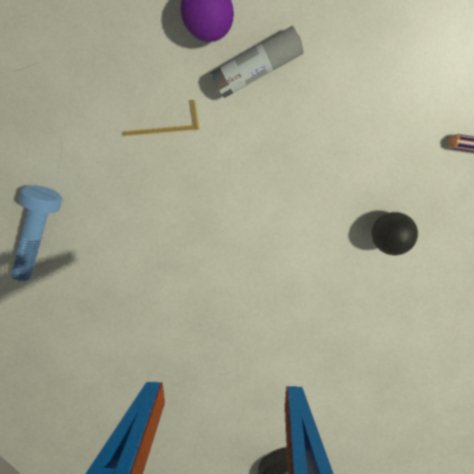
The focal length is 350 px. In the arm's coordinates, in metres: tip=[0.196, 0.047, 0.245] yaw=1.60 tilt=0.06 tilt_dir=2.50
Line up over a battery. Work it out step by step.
Battery: pixel (258, 61)
Where the gripper would land: (243, 196)
Error right in the image ≈ 0.010 m
Error up in the image ≈ 0.109 m
Image right, in the arm's axes = (cos(yaw), sin(yaw)) = (cos(1.60), sin(1.60)) = (-0.029, 1.000)
Image up, in the arm's axes = (-sin(yaw), cos(yaw)) = (-1.000, -0.029)
Move = error right * image right + error up * image up = 0.010 * (-0.029, 1.000) + 0.109 * (-1.000, -0.029) = (-0.109, 0.007) m
Target = tip + move = (0.196, 0.047) + (-0.109, 0.007) = (0.087, 0.054) m
Length of the move = sqrt((-0.109)^2 + 0.007^2) = 0.109 m
Lined up before the move (within 0.02 m)? 0.109 >= 0.02, so no
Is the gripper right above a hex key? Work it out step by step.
Hex key: pixel (171, 128)
Where the gripper would land: (243, 196)
Error right in the image ≈ -0.060 m
Error up in the image ≈ 0.058 m
Image right, in the arm's axes = (cos(yaw), sin(yaw)) = (cos(1.60), sin(1.60)) = (-0.029, 1.000)
Image up, in the arm's axes = (-sin(yaw), cos(yaw)) = (-1.000, -0.029)
Move = error right * image right + error up * image up = -0.060 * (-0.029, 1.000) + 0.058 * (-1.000, -0.029) = (-0.056, -0.062) m
Target = tip + move = (0.196, 0.047) + (-0.056, -0.062) = (0.140, -0.015) m
Length of the move = sqrt((-0.056)^2 + (-0.062)^2) = 0.084 m
Lined up (within 0.02 m)? 0.084 >= 0.02, so no
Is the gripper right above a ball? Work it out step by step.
Ball: pixel (394, 233)
Where the gripper would land: (243, 196)
Error right in the image ≈ 0.129 m
Error up in the image ≈ -0.020 m
Image right, in the arm's axes = (cos(yaw), sin(yaw)) = (cos(1.60), sin(1.60)) = (-0.029, 1.000)
Image up, in the arm's axes = (-sin(yaw), cos(yaw)) = (-1.000, -0.029)
Move = error right * image right + error up * image up = 0.129 * (-0.029, 1.000) + (-0.020) * (-1.000, -0.029) = (0.016, 0.130) m
Target = tip + move = (0.196, 0.047) + (0.016, 0.130) = (0.212, 0.177) m
Length of the move = sqrt(0.016^2 + 0.130^2) = 0.131 m
Lined up (within 0.02 m)? 0.131 >= 0.02, so no
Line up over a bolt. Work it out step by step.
Bolt: pixel (34, 227)
Where the gripper would land: (243, 196)
Error right in the image ≈ -0.180 m
Error up in the image ≈ -0.026 m
Image right, in the arm's axes = (cos(yaw), sin(yaw)) = (cos(1.60), sin(1.60)) = (-0.029, 1.000)
Image up, in the arm's axes = (-sin(yaw), cos(yaw)) = (-1.000, -0.029)
Move = error right * image right + error up * image up = -0.180 * (-0.029, 1.000) + (-0.026) * (-1.000, -0.029) = (0.031, -0.179) m
Target = tip + move = (0.196, 0.047) + (0.031, -0.179) = (0.227, -0.132) m
Length of the move = sqrt(0.031^2 + (-0.179)^2) = 0.182 m
Lined up before the move (within 0.02 m)? 0.182 >= 0.02, so no
